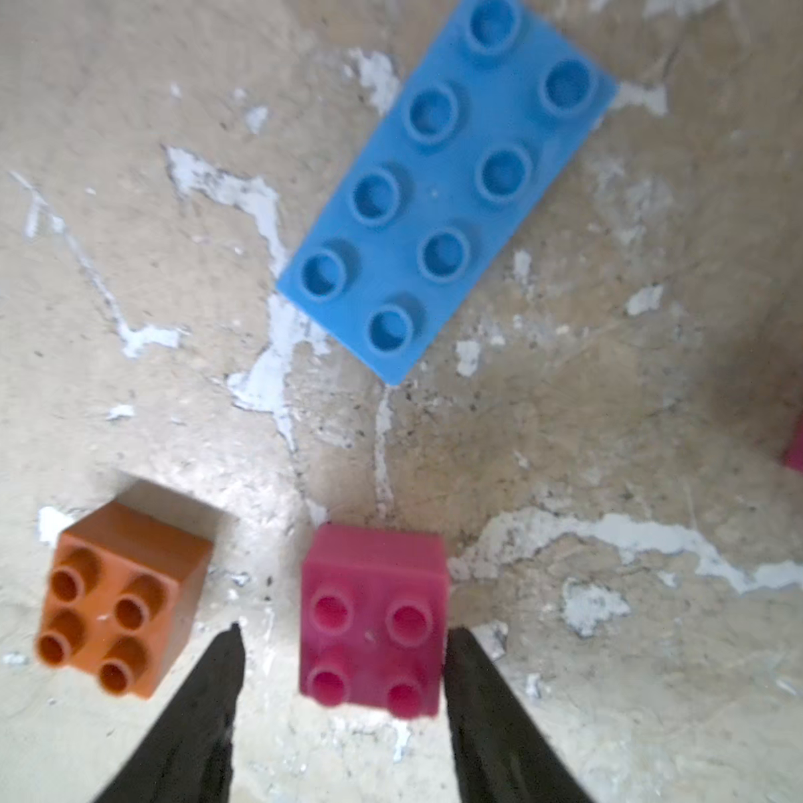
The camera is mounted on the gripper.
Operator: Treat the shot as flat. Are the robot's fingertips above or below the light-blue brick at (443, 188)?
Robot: Below.
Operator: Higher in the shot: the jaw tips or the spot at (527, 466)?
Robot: The spot at (527, 466).
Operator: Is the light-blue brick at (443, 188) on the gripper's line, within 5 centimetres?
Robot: No.
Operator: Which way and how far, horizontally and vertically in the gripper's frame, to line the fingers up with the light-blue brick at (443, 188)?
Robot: Right: 1.9 centimetres, up: 8.3 centimetres.
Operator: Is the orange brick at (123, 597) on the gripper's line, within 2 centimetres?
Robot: No.
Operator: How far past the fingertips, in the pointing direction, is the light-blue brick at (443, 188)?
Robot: Approx. 3.1 centimetres.
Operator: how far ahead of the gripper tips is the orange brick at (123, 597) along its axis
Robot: 1.0 centimetres.
